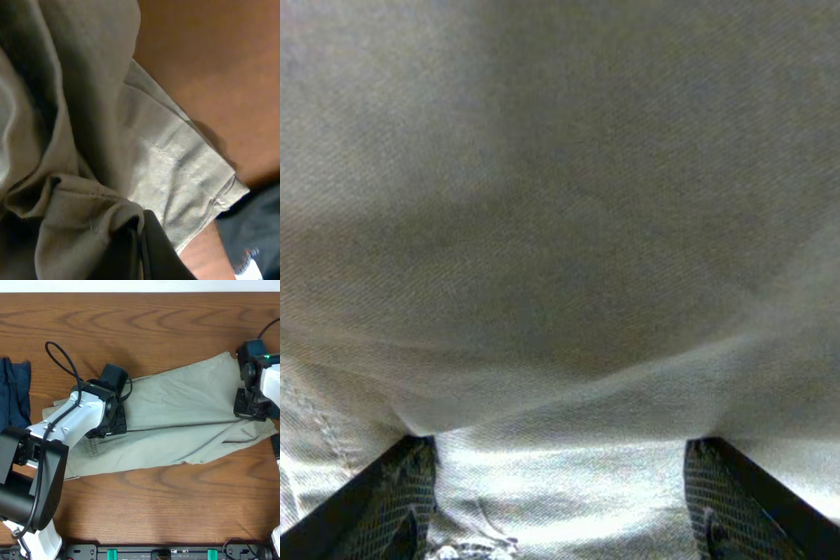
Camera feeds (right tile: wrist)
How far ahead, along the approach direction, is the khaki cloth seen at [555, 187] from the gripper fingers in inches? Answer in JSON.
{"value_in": 0.4}
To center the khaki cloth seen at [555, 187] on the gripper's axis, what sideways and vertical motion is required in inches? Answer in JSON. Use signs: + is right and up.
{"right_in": 0.0, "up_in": 2.0}
